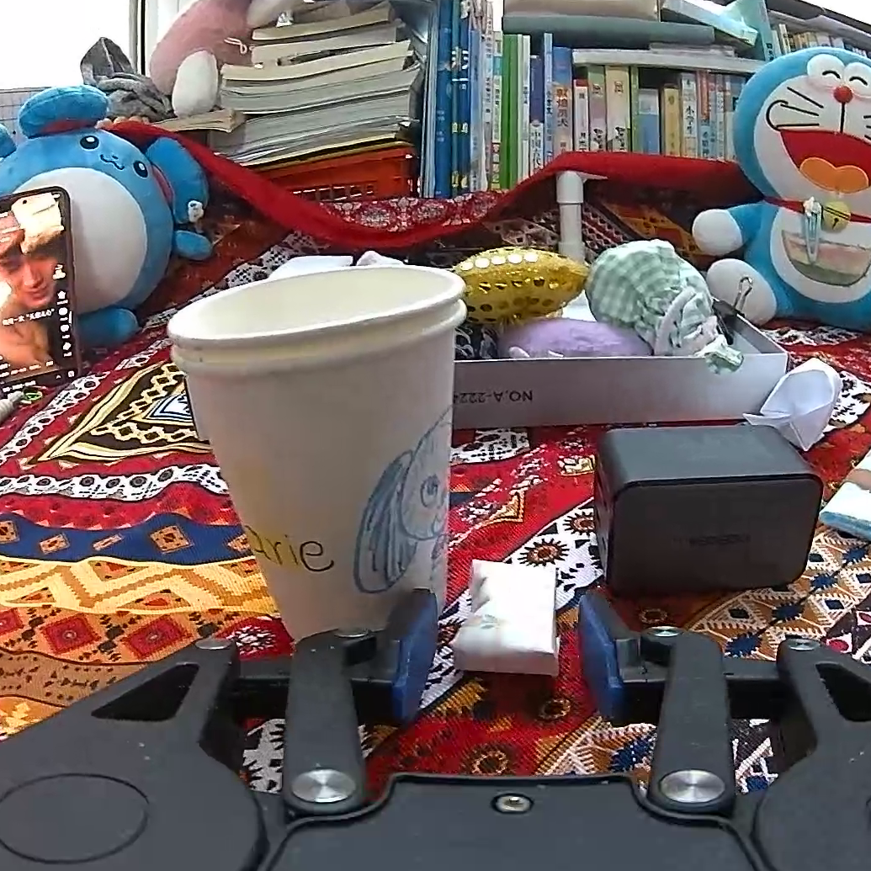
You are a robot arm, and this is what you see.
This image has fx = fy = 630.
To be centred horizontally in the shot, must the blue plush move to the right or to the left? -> right
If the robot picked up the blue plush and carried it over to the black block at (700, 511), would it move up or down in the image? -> down
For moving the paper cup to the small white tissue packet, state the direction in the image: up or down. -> down
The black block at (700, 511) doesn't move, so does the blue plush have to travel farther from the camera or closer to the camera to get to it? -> closer
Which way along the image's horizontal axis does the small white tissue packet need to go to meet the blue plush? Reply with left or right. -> left
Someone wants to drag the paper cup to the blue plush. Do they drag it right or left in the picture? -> left
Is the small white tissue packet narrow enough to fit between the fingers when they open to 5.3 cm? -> Yes
